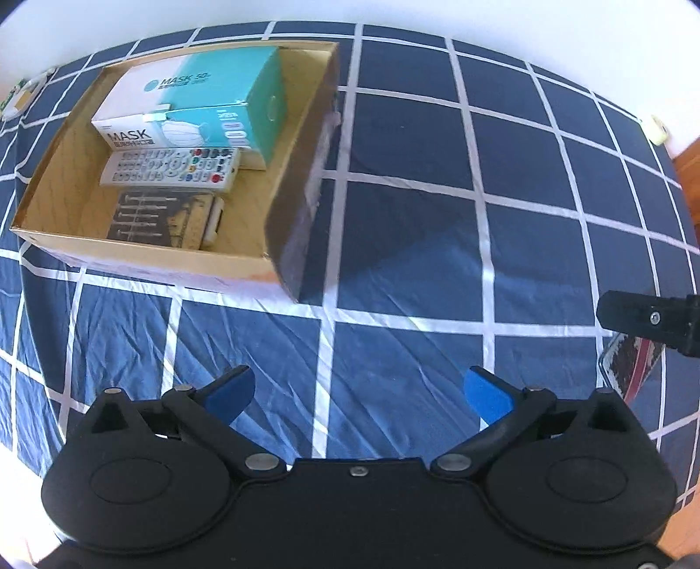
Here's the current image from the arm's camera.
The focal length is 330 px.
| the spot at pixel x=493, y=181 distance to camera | 33.7 centimeters |
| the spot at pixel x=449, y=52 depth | 39.5 centimeters |
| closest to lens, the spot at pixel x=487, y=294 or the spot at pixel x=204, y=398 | the spot at pixel x=204, y=398 |
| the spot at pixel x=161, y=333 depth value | 27.3 centimeters |
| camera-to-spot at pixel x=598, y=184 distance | 35.5 centimeters |
